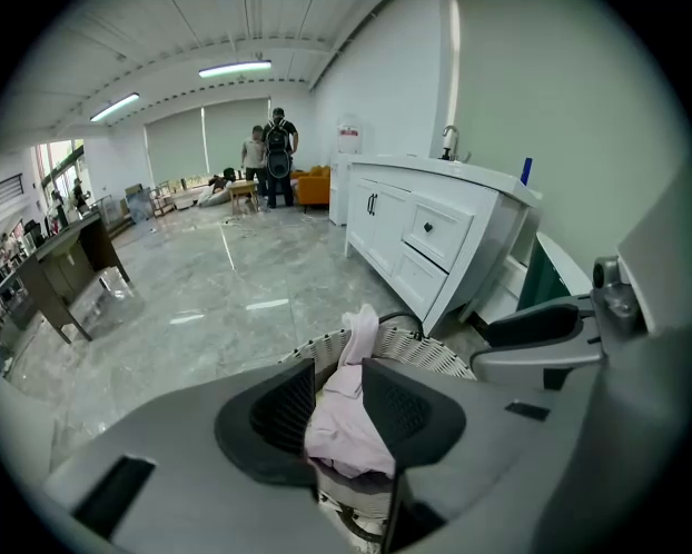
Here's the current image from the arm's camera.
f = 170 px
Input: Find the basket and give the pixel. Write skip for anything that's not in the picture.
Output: (x=415, y=347)
